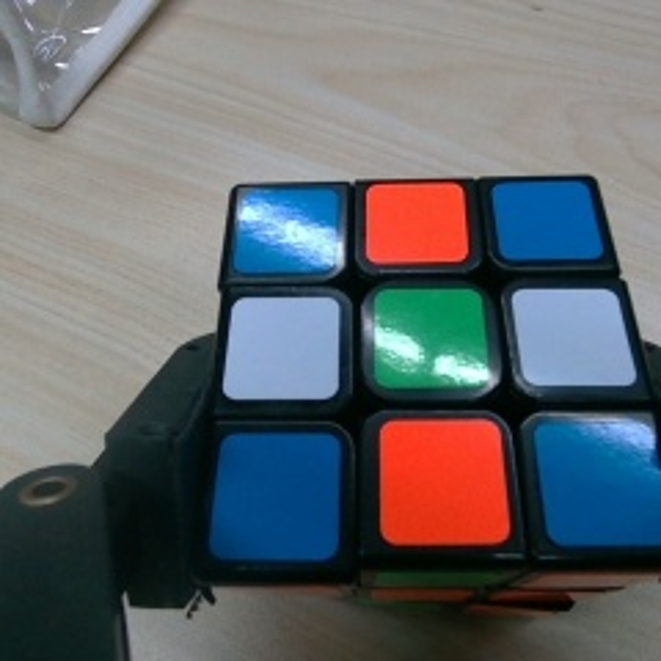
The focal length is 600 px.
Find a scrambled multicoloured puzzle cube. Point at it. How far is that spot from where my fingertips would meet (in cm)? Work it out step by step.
Where the fingertips would meet: at (409, 365), depth: about 11.2 cm
Scrambled multicoloured puzzle cube: at (439, 475), depth: about 6.3 cm
Forward = object depth - fingertip depth = 6.3 - 11.2 = -4.9 cm
Right of the fingertips: about -0.1 cm
Down from the fingertips: about 0.9 cm
Distance = sqrt(forward^2 + right^2 + down^2) = sqrt((-4.9)^2 + (-0.1)^2 + 0.9^2) = 5.0 cm
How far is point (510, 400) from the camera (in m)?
0.068
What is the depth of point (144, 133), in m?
0.176
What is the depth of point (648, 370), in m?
0.068
